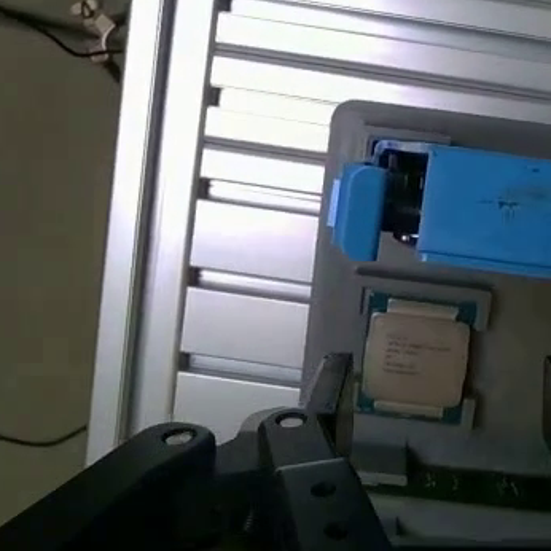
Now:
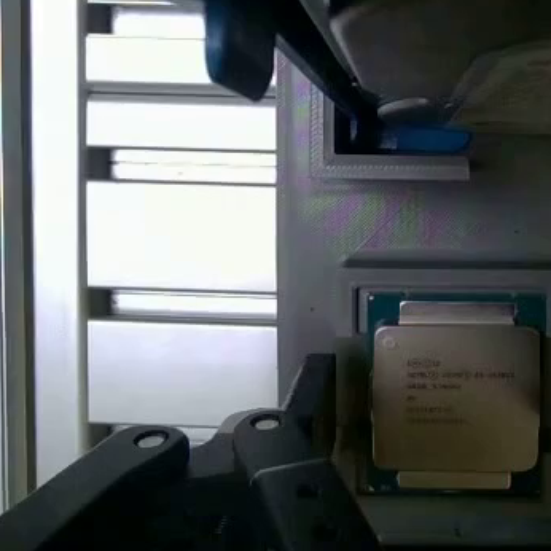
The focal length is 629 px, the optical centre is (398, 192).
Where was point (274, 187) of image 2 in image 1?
[317, 216]
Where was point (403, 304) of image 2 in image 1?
[390, 301]
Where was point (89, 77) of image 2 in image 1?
[206, 132]
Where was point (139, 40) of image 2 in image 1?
[241, 113]
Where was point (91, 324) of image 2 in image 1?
[189, 289]
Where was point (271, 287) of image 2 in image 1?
[307, 279]
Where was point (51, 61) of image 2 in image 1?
[183, 119]
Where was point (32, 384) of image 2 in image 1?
[146, 323]
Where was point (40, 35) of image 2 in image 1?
[177, 102]
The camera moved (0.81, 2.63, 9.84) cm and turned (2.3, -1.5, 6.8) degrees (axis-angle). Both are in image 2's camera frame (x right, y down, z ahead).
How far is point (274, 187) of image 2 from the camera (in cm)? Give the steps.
In image 1: (317, 216)
Lens distortion: small
With the camera's turn undone = (317, 216) rotated by (-2.3, 1.5, -6.8) degrees = (338, 250)
Parallax in x = 338 - 274 = 64 px
Pixels from centre = 338 - 398 = -60 px
Depth = (focal length * move right - pixels from centre * move ahead) / parallax = (629 * 0.81 - (-60) * 9.84) / 64 = (509.49 - (-590.4)) / 64 = 1099.89 / 64 = 17.2 cm
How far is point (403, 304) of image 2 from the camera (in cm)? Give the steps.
In image 1: (390, 301)
Lens distortion: small
With the camera's turn undone = (390, 301) rotated by (-2.3, 1.5, -6.8) degrees = (421, 326)
Parallax in y = 326 - 304 = 22 px
Pixels from centre = 326 - 192 = 134 px
Depth = (focal length * move down - pixels from centre * move ahead) / parallax = (629 * 2.63 - 134 * 9.84) / 22 = (1654.27 - 1318.56) / 22 = 335.71 / 22 = 15.3 cm
